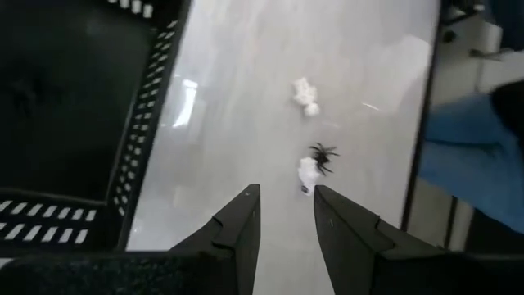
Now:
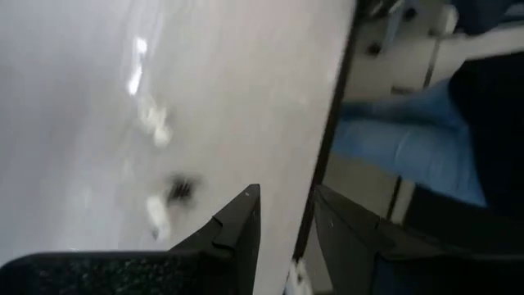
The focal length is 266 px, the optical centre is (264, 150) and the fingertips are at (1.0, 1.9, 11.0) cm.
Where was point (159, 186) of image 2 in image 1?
[307, 151]
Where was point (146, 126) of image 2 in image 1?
[301, 101]
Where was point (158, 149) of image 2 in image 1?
[309, 118]
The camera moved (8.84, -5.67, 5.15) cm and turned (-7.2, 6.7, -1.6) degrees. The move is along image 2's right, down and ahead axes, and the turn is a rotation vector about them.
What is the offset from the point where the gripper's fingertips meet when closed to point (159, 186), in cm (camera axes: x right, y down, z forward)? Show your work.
In image 1: (307, 151)
Lens distortion: small
Corrected for the turn = (307, 151) rotated by (7.2, -6.7, 1.6) degrees = (276, 118)
Shift in x = 276 - 159 = 117 px
Pixels from centre = 276 - 264 = 12 px
Depth = (focal length × move right - pixels from centre × move ahead) / shift = (266 × 8.84 - 12 × 5.15) / 117 = (2351.44 - 61.8) / 117 = 2289.64 / 117 = 19.6 cm
Right of the camera = (x - centre x) × depth / focal length = (159 - 264) × 19.6 / 266 = -7.7 cm
Down from the camera = (y - centre y) × depth / focal length = (186 - 150) × 19.6 / 266 = 2.7 cm
Offset = (right, down, depth) - fingertips = (-7.7, 2.7, 19.6) - (1.0, 1.9, 11.0) = (-8.7, 0.8, 8.6) cm
Would the fingertips close on that exact spot? no
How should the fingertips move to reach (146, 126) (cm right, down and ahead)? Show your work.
In image 1: (301, 101)
Lens distortion: small
Corrected for the turn = (301, 101) rotated by (7.2, -6.7, 1.6) degrees = (272, 67)
Shift in x = 272 - 146 = 126 px
Pixels from centre = 272 - 264 = 8 px
Depth = (focal length × move right - pixels from centre × move ahead) / shift = (266 × 8.84 - 8 × 5.15) / 126 = (2351.44 - 41.2) / 126 = 2310.24 / 126 = 18.3 cm
Right of the camera = (x - centre x) × depth / focal length = (146 - 264) × 18.3 / 266 = -8.1 cm
Down from the camera = (y - centre y) × depth / focal length = (126 - 150) × 18.3 / 266 = -1.7 cm
Offset = (right, down, depth) - fingertips = (-8.1, -1.7, 18.3) - (1.0, 1.9, 11.0) = (-9.1, -3.6, 7.3) cm
Would the fingertips close on that exact spot? no
